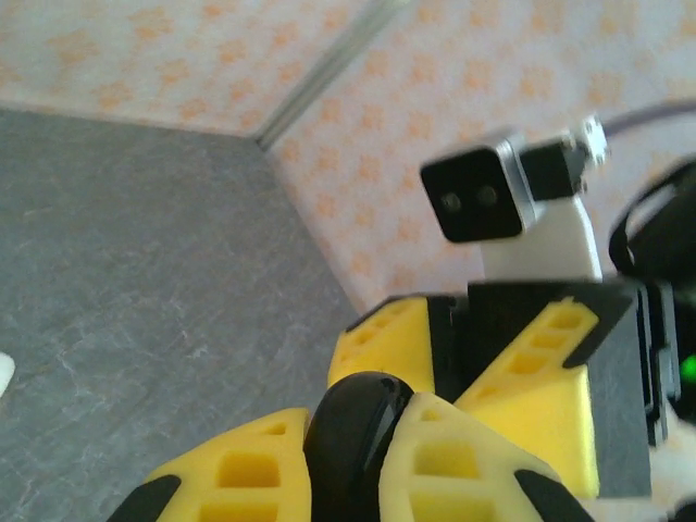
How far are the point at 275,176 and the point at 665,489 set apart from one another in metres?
0.848

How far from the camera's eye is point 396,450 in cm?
7.0

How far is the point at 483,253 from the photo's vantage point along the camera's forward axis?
0.203 metres

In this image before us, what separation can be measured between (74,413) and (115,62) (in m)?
0.443

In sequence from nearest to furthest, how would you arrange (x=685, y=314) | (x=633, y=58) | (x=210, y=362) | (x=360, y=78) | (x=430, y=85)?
(x=685, y=314) → (x=210, y=362) → (x=633, y=58) → (x=430, y=85) → (x=360, y=78)

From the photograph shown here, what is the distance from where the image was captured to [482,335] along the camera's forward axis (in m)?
0.195

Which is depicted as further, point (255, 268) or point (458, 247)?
point (458, 247)

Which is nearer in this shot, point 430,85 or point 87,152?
point 87,152

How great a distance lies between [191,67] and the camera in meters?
0.648

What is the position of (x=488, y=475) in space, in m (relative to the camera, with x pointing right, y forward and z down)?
(0.021, 0.060, 0.030)

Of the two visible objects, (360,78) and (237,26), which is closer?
(237,26)

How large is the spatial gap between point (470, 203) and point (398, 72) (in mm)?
661

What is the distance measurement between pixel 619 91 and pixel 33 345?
0.789m

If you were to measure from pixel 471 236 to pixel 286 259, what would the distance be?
58.7 cm

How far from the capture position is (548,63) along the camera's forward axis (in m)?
0.643

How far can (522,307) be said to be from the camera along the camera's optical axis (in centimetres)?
17.8

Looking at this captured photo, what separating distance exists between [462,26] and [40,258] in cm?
68.8

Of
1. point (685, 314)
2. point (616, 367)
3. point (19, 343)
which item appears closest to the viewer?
point (616, 367)

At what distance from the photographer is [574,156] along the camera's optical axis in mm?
161

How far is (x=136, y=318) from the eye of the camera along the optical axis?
497 mm

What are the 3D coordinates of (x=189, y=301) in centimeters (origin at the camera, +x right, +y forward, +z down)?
(-20.1, 56.2, 5.2)

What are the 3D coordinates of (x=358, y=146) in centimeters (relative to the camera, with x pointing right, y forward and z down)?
(3.0, 82.7, -22.4)

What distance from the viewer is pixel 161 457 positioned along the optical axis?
0.437 m
